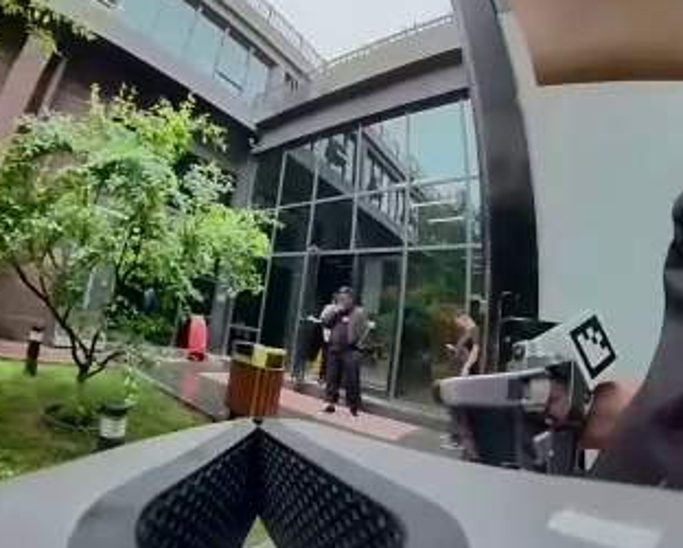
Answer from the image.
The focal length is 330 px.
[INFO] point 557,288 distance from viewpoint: 54.1 centimeters
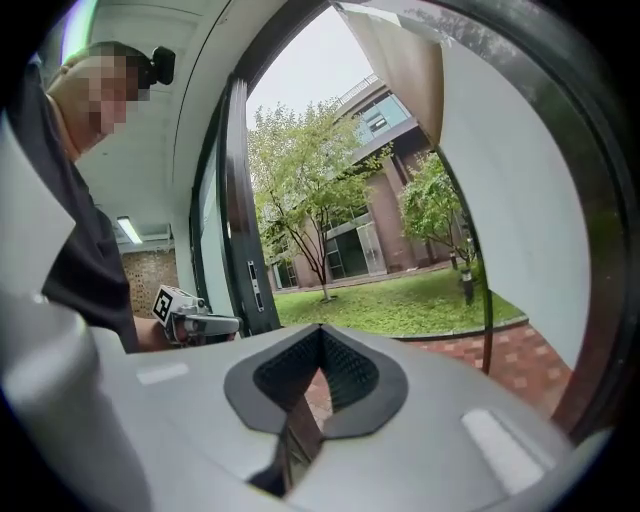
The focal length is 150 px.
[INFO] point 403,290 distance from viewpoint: 357.5 centimeters
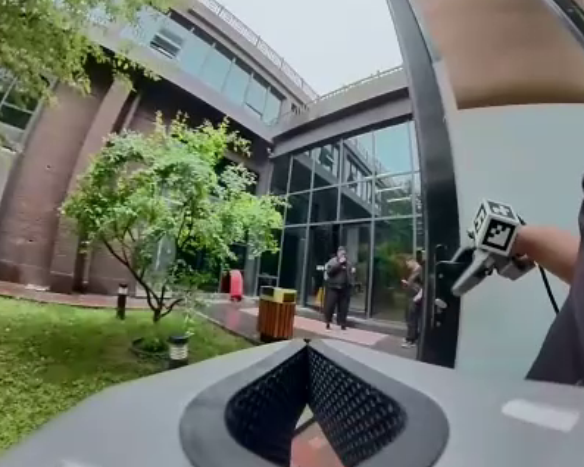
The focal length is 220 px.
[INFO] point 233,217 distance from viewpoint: 248.2 centimeters
